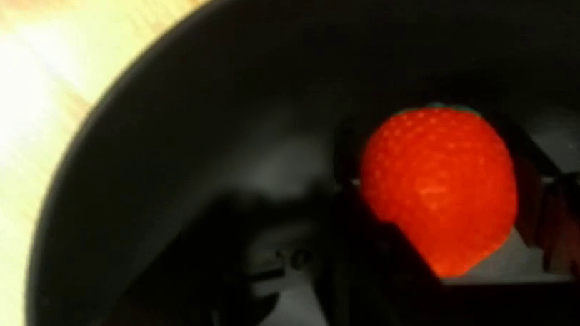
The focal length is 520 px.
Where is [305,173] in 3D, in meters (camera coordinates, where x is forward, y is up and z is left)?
(0.161, -0.003, -0.005)

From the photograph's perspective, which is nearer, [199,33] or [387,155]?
[199,33]

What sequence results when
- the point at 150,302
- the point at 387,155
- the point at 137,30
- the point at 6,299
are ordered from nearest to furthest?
the point at 150,302
the point at 387,155
the point at 137,30
the point at 6,299

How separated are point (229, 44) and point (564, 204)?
8.1cm

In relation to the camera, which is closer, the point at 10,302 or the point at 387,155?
the point at 387,155

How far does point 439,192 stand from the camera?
0.417ft

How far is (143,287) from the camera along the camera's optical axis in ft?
0.310

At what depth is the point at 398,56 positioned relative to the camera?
0.138 meters

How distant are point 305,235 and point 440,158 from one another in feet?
0.134

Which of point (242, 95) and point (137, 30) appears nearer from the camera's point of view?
point (242, 95)

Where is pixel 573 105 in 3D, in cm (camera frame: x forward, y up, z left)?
(13.9, 1.6, -7.9)

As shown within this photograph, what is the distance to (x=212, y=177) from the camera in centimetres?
14.7

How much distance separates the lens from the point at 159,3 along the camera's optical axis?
0.155 m

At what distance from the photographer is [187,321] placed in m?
0.088

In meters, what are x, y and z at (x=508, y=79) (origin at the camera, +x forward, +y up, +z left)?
(0.141, 0.023, -0.061)

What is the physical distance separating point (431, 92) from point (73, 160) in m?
0.096

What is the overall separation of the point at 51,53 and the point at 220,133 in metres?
0.060

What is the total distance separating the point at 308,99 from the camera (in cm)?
14.9

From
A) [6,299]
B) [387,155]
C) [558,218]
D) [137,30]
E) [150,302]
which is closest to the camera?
[150,302]

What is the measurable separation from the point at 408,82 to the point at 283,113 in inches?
1.47

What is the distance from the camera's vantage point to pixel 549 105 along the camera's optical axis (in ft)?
0.469

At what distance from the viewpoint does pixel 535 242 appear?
0.428 feet
